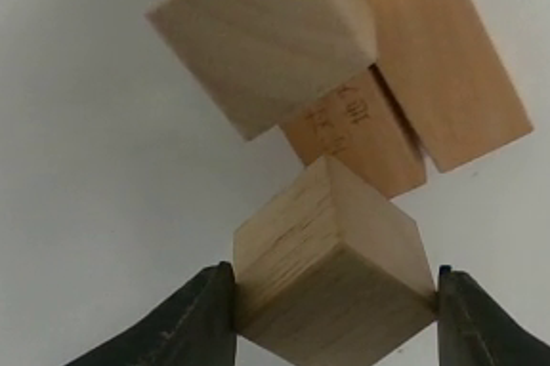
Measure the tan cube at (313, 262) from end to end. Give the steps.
Actual size: about 4.0 cm
Edge pixels: (263, 207), (393, 350)
Size in the image = sqrt((393 - 263)^2 + (350 - 207)^2) = 193 px
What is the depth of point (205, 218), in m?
0.198
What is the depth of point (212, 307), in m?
0.123
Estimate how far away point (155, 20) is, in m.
0.128
